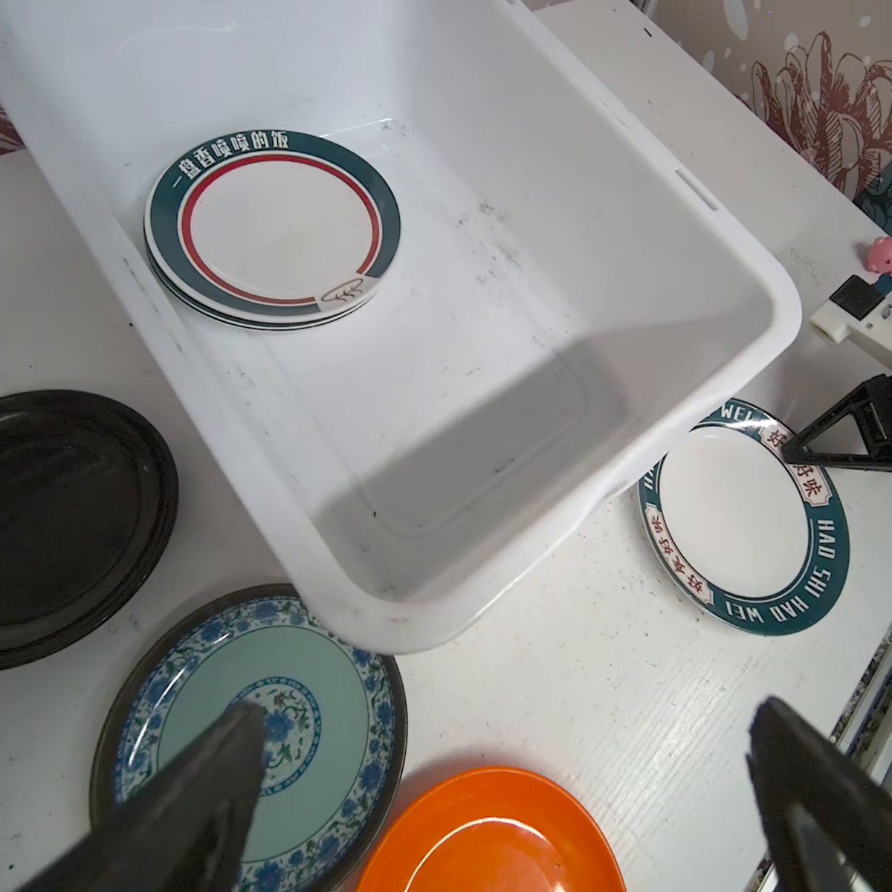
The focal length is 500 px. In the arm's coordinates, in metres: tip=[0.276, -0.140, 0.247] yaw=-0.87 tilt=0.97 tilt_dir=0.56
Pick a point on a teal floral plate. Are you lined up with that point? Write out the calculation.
Teal floral plate: at (328, 696)
Where the gripper would land if lowered straight down: (420, 722)
Gap right in the picture: about -0.054 m
Gap up in the picture: about 0.012 m
Picture right, in the arm's axes = (cos(yaw), sin(yaw)) = (cos(-0.87), sin(-0.87)) = (0.645, -0.764)
Picture up, in the arm's axes = (-sin(yaw), cos(yaw)) = (0.764, 0.645)
Move = gap right * picture right + gap up * picture up = -0.054 * (0.645, -0.764) + 0.012 * (0.764, 0.645) = (-0.026, 0.049) m
New position = tip + move = (0.276, -0.140) + (-0.026, 0.049) = (0.250, -0.091) m
Distance to move = sqrt((-0.026)^2 + 0.049^2) = 0.055 m
Lined up (within 0.02 m)? 0.055 >= 0.02, so no
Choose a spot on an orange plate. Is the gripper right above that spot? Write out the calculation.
Orange plate: at (491, 835)
Where the gripper would land if lowered straight down: (420, 722)
Gap right in the picture: about 0.043 m
Gap up in the picture: about -0.053 m
Picture right, in the arm's axes = (cos(yaw), sin(yaw)) = (cos(-0.87), sin(-0.87)) = (0.645, -0.764)
Picture up, in the arm's axes = (-sin(yaw), cos(yaw)) = (0.764, 0.645)
Move = gap right * picture right + gap up * picture up = 0.043 * (0.645, -0.764) + (-0.053) * (0.764, 0.645) = (-0.013, -0.067) m
New position = tip + move = (0.276, -0.140) + (-0.013, -0.067) = (0.263, -0.207) m
Distance to move = sqrt((-0.013)^2 + (-0.067)^2) = 0.068 m
Lined up (within 0.02 m)? 0.068 >= 0.02, so no
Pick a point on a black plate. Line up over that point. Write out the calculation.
Black plate: at (8, 528)
Where the gripper would land if lowered straight down: (420, 722)
Gap right in the picture: about -0.239 m
Gap up in the picture: about 0.092 m
Picture right, in the arm's axes = (cos(yaw), sin(yaw)) = (cos(-0.87), sin(-0.87)) = (0.645, -0.764)
Picture up, in the arm's axes = (-sin(yaw), cos(yaw)) = (0.764, 0.645)
Move = gap right * picture right + gap up * picture up = -0.239 * (0.645, -0.764) + 0.092 * (0.764, 0.645) = (-0.084, 0.242) m
New position = tip + move = (0.276, -0.140) + (-0.084, 0.242) = (0.192, 0.102) m
Distance to move = sqrt((-0.084)^2 + 0.242^2) = 0.256 m
Lined up already (within 0.02 m)? 0.256 >= 0.02, so no
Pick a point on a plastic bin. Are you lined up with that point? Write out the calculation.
Plastic bin: at (491, 309)
Where the gripper would land if lowered straight down: (420, 722)
Gap right in the picture: about 0.039 m
Gap up in the picture: about 0.289 m
Picture right, in the arm's axes = (cos(yaw), sin(yaw)) = (cos(-0.87), sin(-0.87)) = (0.645, -0.764)
Picture up, in the arm's axes = (-sin(yaw), cos(yaw)) = (0.764, 0.645)
Move = gap right * picture right + gap up * picture up = 0.039 * (0.645, -0.764) + 0.289 * (0.764, 0.645) = (0.246, 0.157) m
New position = tip + move = (0.276, -0.140) + (0.246, 0.157) = (0.522, 0.017) m
Distance to move = sqrt(0.246^2 + 0.157^2) = 0.292 m
Lined up (within 0.02 m)? 0.292 >= 0.02, so no
